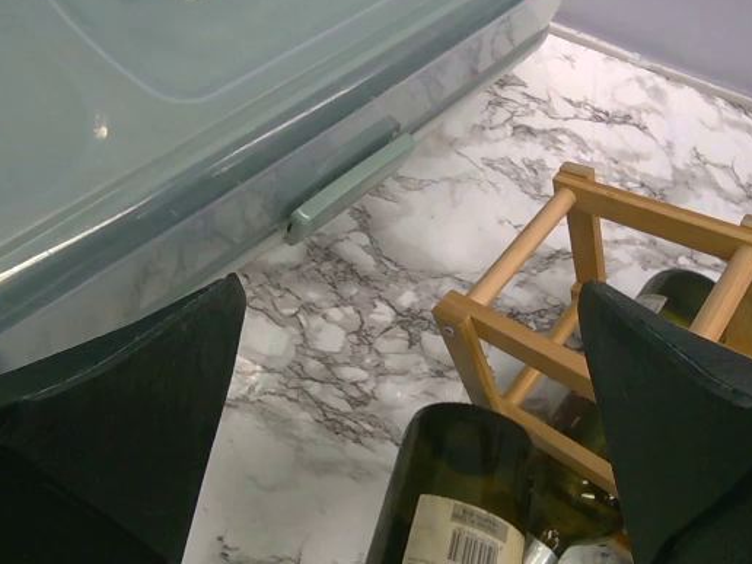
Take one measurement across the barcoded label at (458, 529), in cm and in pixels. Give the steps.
Physical size ≈ 5.0 cm
Edge pixels: (410, 529), (516, 529)
Apparent size = 516 − 410 = 106 px
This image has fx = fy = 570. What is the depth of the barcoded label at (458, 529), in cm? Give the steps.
Depth = focal length × physical size / apparent size = 570 × 5.0 / 106 = 26.9 cm
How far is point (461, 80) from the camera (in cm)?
36.1
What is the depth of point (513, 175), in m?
0.525
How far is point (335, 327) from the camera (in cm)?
43.0
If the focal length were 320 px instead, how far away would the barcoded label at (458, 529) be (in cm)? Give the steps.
Depth = focal length × physical size / apparent size = 320 × 5.0 / 106 = 15.1 cm
